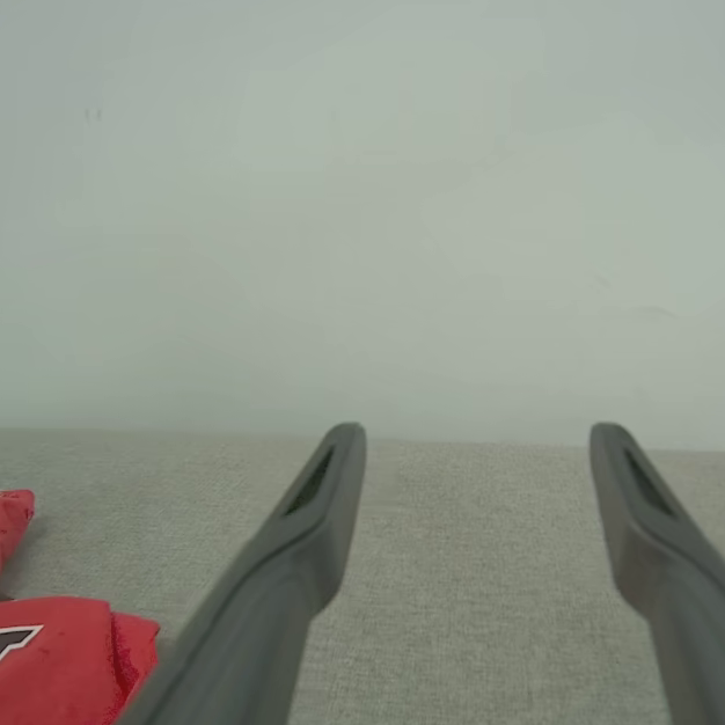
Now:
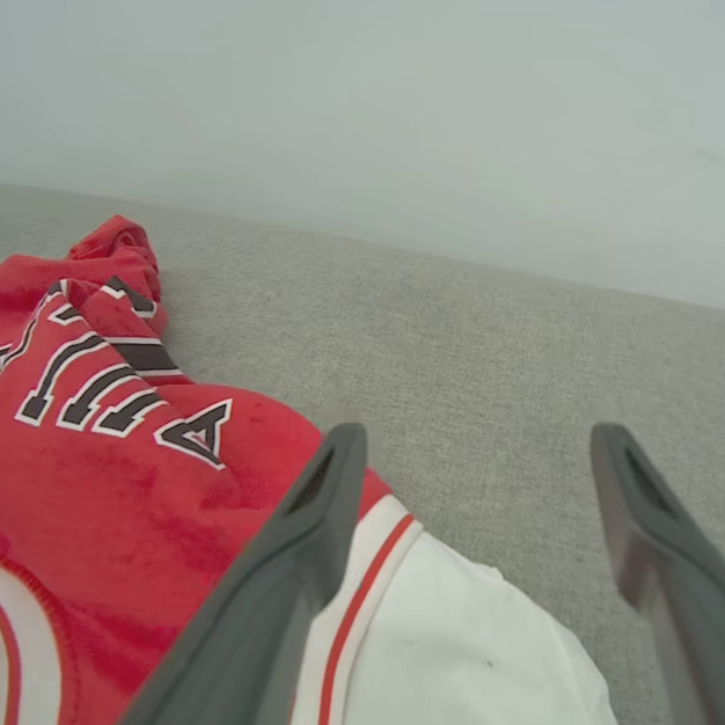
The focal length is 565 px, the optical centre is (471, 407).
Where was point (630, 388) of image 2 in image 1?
hidden
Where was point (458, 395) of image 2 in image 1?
[478, 589]
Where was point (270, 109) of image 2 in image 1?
[249, 331]
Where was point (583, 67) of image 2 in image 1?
[532, 259]
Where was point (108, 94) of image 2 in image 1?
[92, 336]
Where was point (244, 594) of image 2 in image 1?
on the gripper
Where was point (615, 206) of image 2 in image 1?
[584, 371]
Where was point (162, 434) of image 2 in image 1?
hidden
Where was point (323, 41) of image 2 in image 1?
[295, 268]
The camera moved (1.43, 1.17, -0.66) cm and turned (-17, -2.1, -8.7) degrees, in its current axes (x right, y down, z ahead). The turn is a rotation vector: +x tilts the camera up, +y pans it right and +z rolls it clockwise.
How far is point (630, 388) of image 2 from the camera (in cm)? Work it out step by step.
Same point in image 1: hidden, so can't triangulate
Estimated depth ≈ 33.6 cm
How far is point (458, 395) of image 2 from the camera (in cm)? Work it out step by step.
Same point in image 1: (478, 589)
Lens distortion: small
With the camera's turn undone = (478, 589) rotated by (17, 2.1, 8.7) degrees = (484, 417)
Shift in x = 484 − 458 = 26 px
Pixels from centre = 484 − 471 = 13 px
Depth = (focal length × move right − pixels from centre × move ahead) ÷ shift = (565 × 1.43 − 13 × (-0.66)) ÷ 26 = (807.95 − (-8.58)) ÷ 26 = 816.53 ÷ 26 = 31.4 cm
